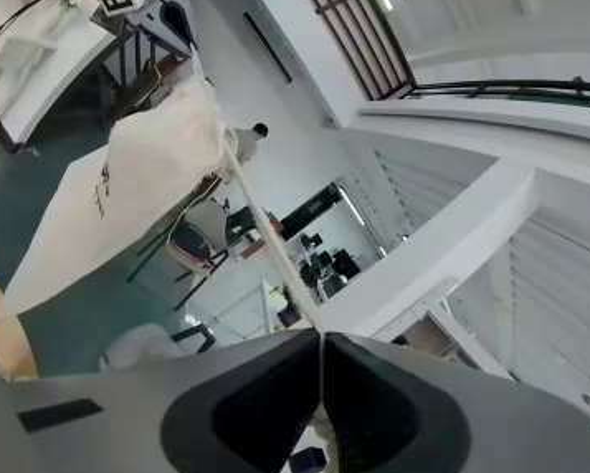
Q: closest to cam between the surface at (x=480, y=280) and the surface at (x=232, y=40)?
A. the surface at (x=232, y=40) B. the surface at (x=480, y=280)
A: B.
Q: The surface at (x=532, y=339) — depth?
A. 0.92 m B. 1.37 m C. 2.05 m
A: C.
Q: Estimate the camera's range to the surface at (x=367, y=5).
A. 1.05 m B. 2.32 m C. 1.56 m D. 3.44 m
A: B.
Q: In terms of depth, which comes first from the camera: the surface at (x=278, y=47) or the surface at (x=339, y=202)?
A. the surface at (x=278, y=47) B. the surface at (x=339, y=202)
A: A.
